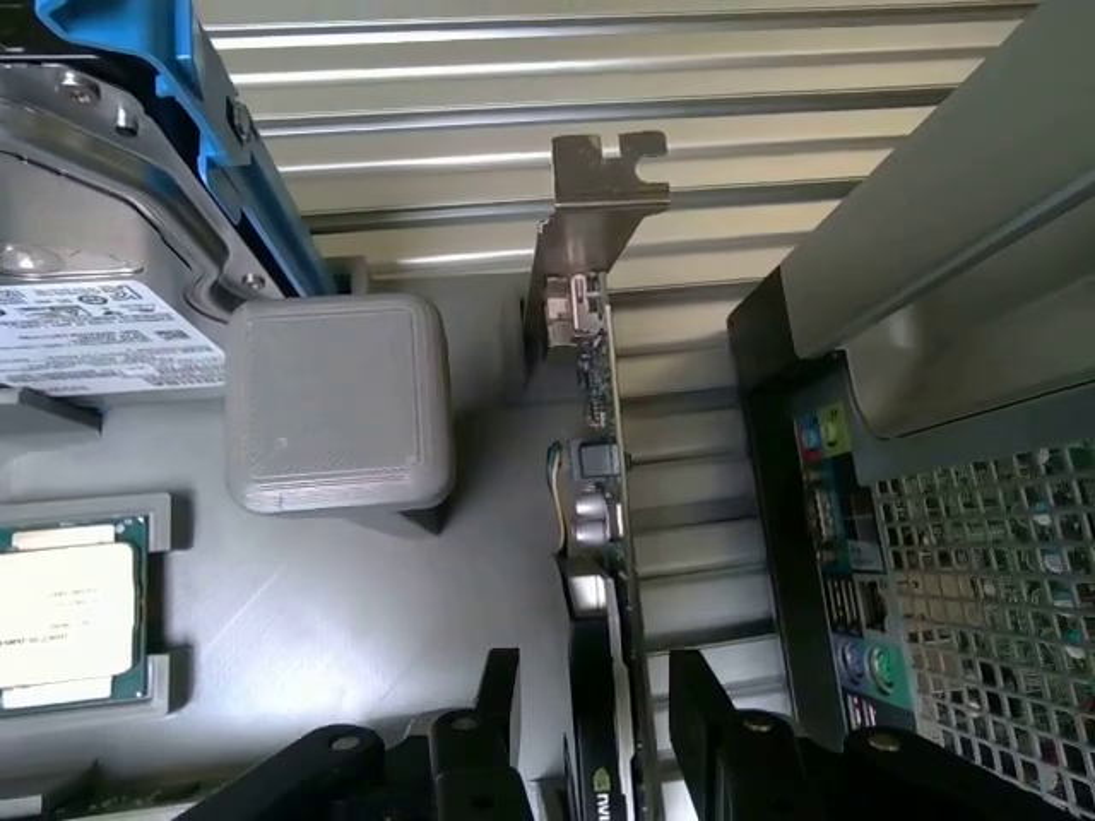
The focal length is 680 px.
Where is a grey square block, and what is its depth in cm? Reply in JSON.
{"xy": [336, 419], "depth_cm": 8.5}
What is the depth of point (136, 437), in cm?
21.3
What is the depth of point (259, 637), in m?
0.206
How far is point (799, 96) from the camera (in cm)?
27.3
